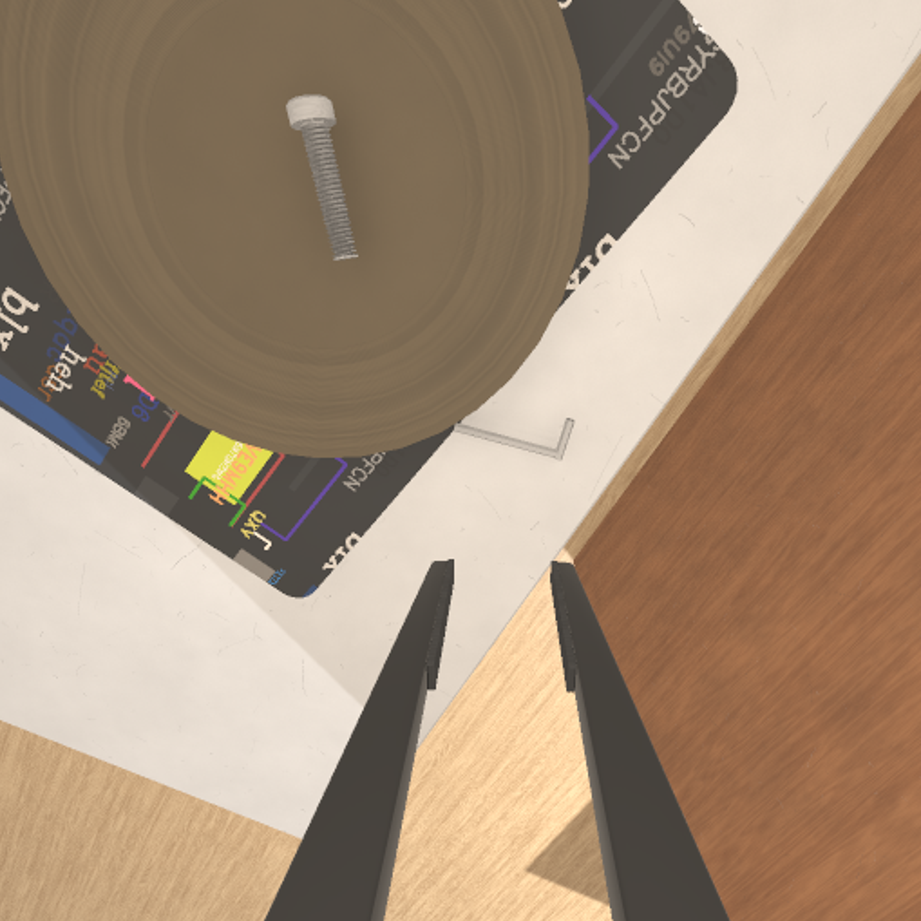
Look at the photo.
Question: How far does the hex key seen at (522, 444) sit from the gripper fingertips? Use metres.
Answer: 0.137 metres in a straight line.

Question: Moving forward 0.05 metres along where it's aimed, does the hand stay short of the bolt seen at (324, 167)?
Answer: yes

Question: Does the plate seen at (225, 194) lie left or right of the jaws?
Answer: I'd say left.

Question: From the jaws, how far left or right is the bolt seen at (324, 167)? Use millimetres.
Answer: 77 millimetres to the left, more or less.

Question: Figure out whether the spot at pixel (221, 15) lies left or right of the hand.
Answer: The spot at pixel (221, 15)? left.

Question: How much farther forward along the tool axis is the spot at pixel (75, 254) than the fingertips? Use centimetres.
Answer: The spot at pixel (75, 254): 12.5 centimetres.

